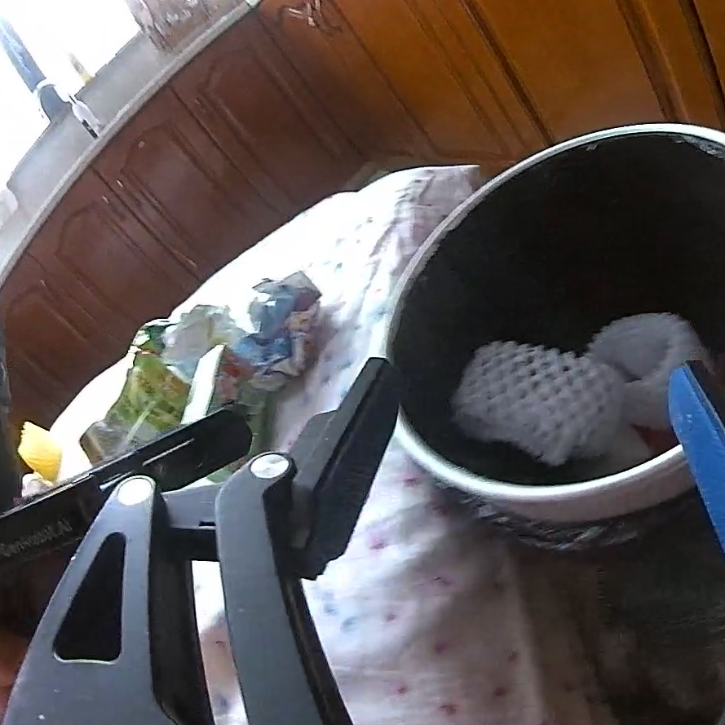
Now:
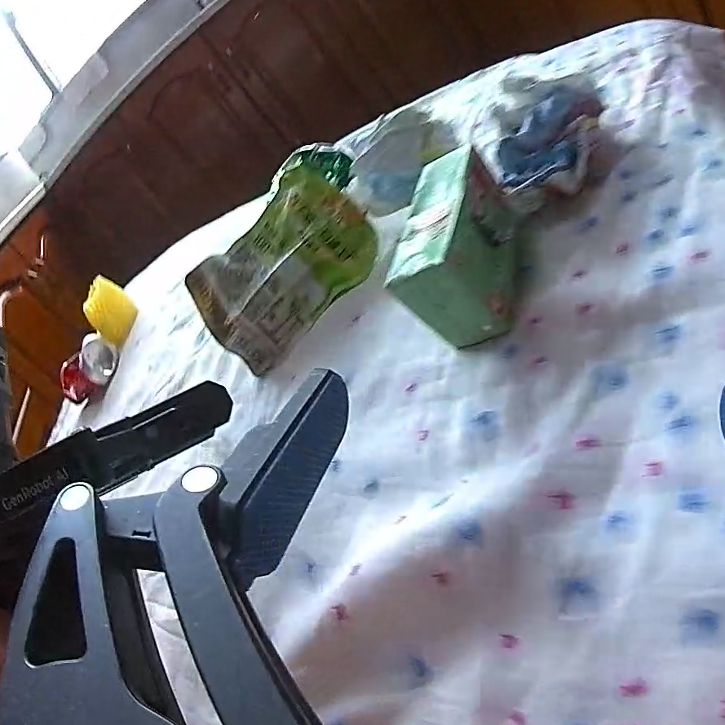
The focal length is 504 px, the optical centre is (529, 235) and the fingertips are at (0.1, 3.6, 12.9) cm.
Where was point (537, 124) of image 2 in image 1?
[268, 321]
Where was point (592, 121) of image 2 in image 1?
[304, 315]
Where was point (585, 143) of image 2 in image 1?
[299, 334]
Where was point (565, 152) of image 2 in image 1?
[283, 346]
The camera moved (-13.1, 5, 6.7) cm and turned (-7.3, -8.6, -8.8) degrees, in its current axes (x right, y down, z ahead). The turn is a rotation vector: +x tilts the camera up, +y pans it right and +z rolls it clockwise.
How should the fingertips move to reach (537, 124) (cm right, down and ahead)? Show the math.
Same point in image 1: (268, 321)
Lens distortion: too large to triangulate
Depth ≈ 24.4 cm
Right of the camera = (x - centre x) · depth / focal length = (537 - 529) · 24.4 / 504 = 0.4 cm
Down from the camera = (y - centre y) · depth / focal length = (124 - 235) · 24.4 / 504 = -5.4 cm
From the fingertips = (right, down, depth) - fingertips = (0.4, -5.4, 24.4) - (0.1, 3.6, 12.9) = (0.3, -9.0, 11.5) cm
Between the fingers? no
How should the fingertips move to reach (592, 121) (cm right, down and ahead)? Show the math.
Same point in image 1: (304, 315)
Lens distortion: too large to triangulate
Depth ≈ 24.7 cm
Right of the camera ≈ 3.2 cm
Down from the camera ≈ -5.7 cm
From the fingertips = (right, down, depth) - fingertips = (3.2, -5.7, 24.7) - (0.1, 3.6, 12.9) = (3.1, -9.3, 11.8) cm
Between the fingers? no
